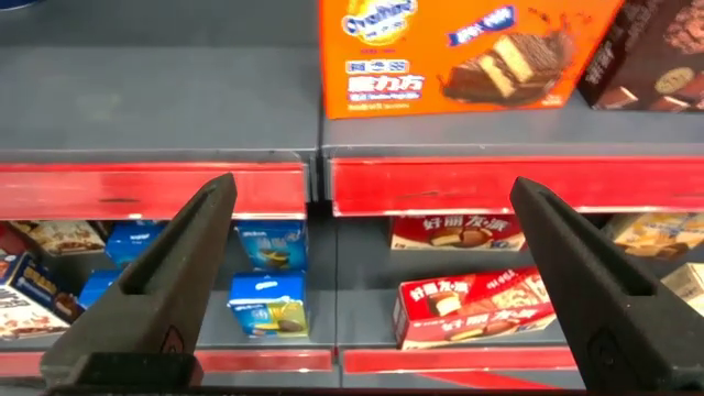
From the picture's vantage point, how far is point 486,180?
0.239 metres

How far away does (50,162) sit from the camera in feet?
0.786

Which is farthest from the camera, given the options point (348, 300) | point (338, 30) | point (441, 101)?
point (348, 300)

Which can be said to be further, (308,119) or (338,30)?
(308,119)

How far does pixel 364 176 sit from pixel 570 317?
0.522 feet

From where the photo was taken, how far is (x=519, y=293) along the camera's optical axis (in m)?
0.495

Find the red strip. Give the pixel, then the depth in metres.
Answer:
(496, 180), 0.239 metres

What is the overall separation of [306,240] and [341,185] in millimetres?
362

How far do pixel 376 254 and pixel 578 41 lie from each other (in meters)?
0.491

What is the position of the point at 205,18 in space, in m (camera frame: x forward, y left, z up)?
(0.361, 0.146, 0.181)

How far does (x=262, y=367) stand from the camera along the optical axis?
1.890 ft

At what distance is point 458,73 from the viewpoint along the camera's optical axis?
0.235 meters

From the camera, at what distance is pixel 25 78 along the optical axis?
11.69 inches

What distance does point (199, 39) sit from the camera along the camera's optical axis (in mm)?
334

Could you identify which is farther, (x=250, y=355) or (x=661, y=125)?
(x=250, y=355)

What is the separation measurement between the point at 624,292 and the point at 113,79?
355 mm

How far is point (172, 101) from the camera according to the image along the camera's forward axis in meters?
0.274

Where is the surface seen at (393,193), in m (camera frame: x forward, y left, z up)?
(0.243, -0.029, 0.003)

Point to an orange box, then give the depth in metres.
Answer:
[462, 50], 0.223 metres
